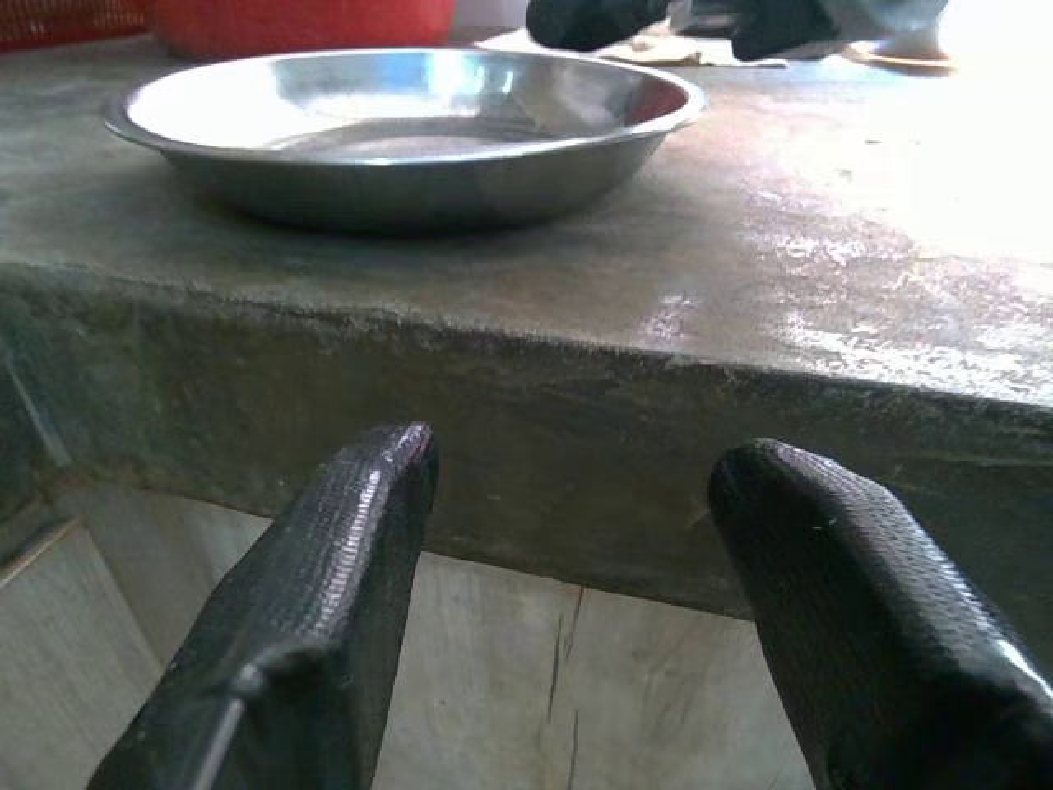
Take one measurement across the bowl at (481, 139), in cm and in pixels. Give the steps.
Physical size ≈ 13.1 cm
Edge pixels: (146, 146), (664, 136)
Size in pixels = √((664 - 146)² + (146 - 136)²) = 518 px
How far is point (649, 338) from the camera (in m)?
0.141
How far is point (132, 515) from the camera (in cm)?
21.8
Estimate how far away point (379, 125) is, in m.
0.276
